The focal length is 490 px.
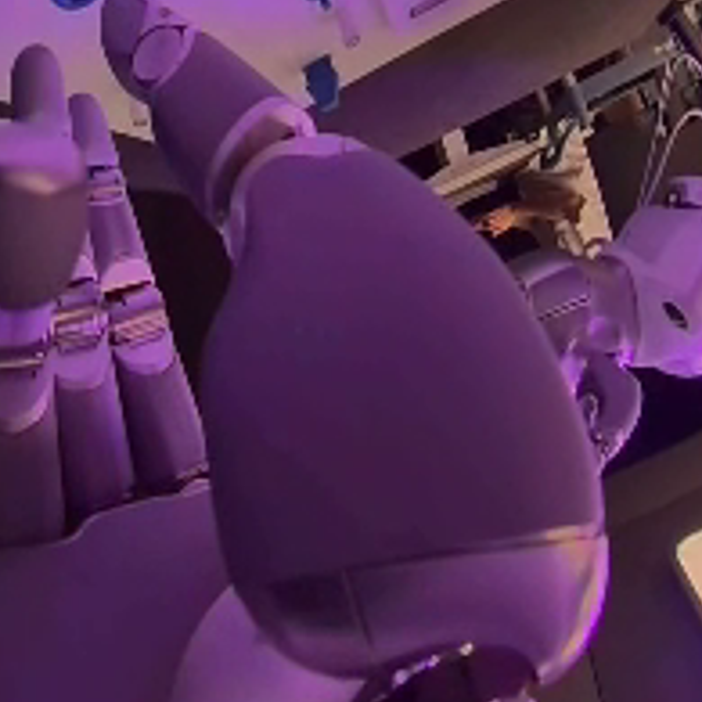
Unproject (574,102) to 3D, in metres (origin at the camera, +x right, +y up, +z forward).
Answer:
(0.645, 0.505, 1.232)

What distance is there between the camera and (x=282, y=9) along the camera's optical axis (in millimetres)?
197

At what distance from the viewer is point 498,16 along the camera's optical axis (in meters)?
0.322

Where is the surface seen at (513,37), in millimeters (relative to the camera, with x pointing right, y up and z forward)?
(152, 207, 383)

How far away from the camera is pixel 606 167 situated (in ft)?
4.541

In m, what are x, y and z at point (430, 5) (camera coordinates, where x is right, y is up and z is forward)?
(0.050, 0.146, 0.238)

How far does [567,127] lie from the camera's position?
52.32 inches

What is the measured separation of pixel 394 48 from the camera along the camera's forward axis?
0.298 metres

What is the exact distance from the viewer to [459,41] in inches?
13.37

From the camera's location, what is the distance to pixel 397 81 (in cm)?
37.0

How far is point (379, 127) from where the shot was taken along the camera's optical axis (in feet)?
1.605

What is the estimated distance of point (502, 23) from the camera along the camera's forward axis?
339 mm
